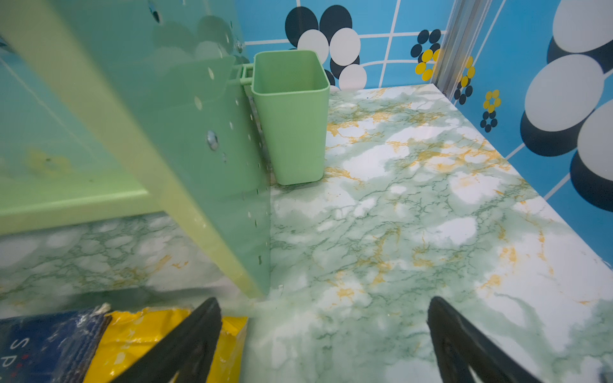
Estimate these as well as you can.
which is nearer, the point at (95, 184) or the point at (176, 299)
the point at (95, 184)

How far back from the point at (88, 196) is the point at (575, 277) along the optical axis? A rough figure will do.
99 millimeters

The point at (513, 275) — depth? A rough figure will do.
175 millimeters

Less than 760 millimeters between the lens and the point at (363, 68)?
yes

